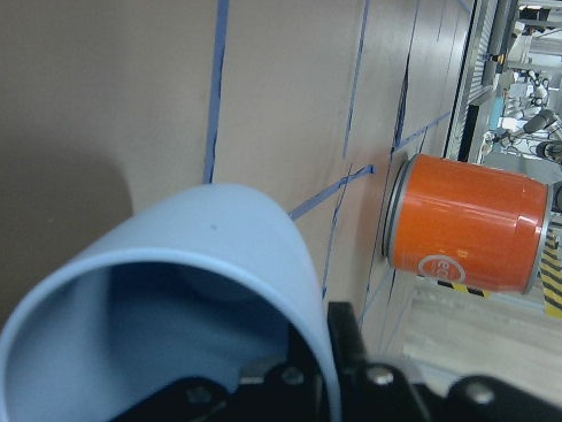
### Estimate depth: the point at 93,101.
17.9cm.

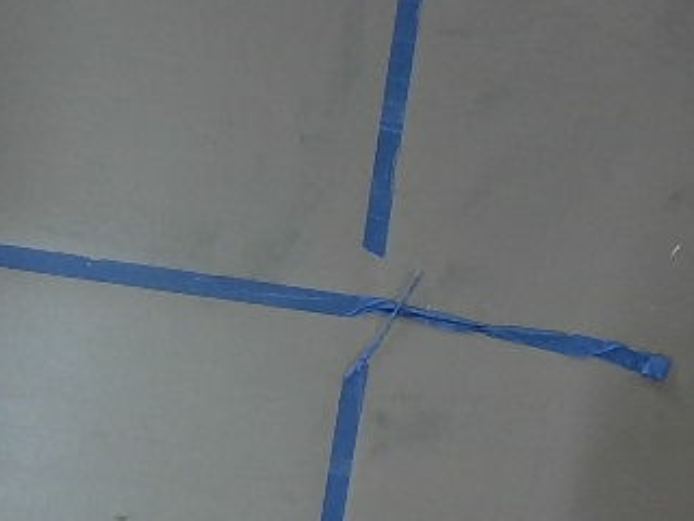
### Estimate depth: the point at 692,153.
43.1cm.

